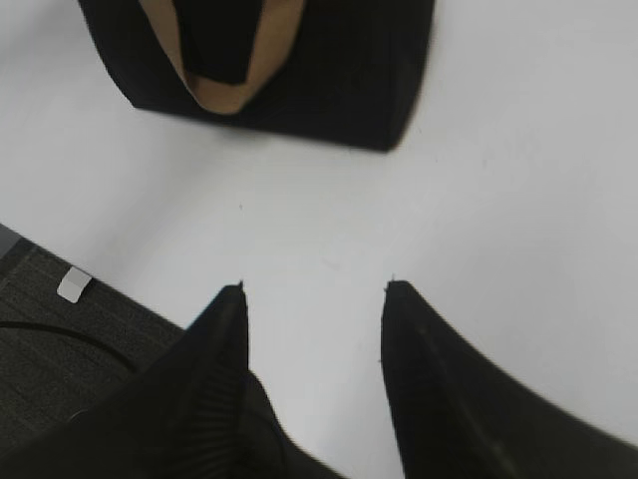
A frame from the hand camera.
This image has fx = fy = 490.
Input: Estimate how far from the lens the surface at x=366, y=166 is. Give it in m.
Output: It's 0.381 meters away.
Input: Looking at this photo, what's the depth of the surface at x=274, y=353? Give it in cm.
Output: 32.8 centimeters, roughly.
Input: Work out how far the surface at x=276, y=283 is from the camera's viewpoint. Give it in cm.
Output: Around 34.8 centimeters.
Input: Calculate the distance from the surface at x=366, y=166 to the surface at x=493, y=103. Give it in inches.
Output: Straight line: 4.5 inches.
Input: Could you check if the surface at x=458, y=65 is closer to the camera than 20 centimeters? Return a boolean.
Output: False
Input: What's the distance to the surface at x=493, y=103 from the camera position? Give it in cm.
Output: 39.1 centimeters, roughly.
